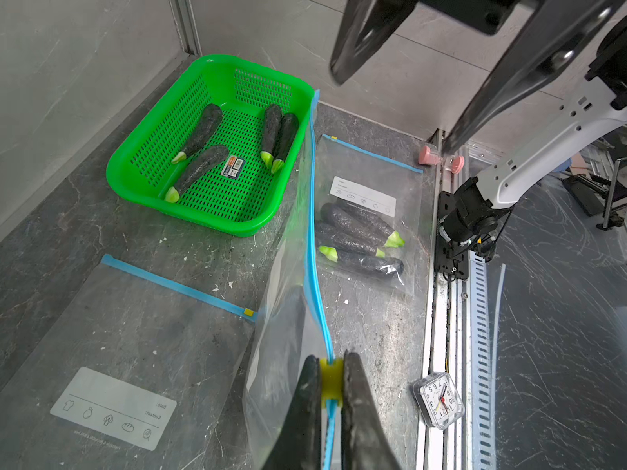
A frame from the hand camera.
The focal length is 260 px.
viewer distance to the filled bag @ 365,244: 0.496 m
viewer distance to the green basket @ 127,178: 0.443 m
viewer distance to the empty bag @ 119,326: 0.418 m
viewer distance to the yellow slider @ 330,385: 0.087 m
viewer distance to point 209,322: 0.434 m
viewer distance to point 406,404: 0.416 m
